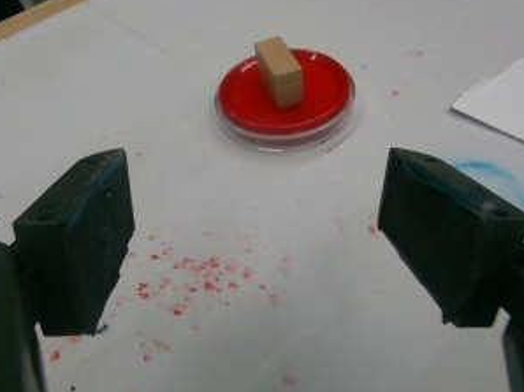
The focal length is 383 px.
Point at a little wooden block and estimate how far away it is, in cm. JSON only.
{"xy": [278, 71], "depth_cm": 19.2}
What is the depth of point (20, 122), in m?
0.263
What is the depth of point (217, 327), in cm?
15.3
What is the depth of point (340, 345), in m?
0.142
